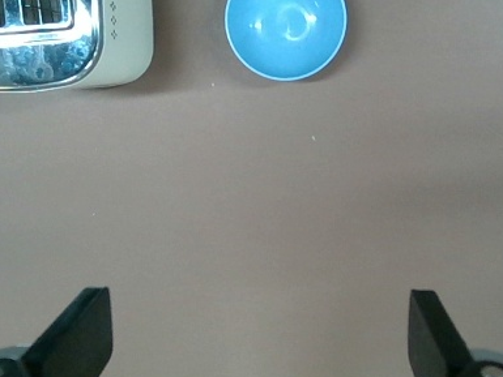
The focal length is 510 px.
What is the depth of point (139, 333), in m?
0.660
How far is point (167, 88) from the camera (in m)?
0.628
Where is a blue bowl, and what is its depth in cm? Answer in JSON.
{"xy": [285, 5], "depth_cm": 59.8}
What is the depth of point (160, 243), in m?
0.647
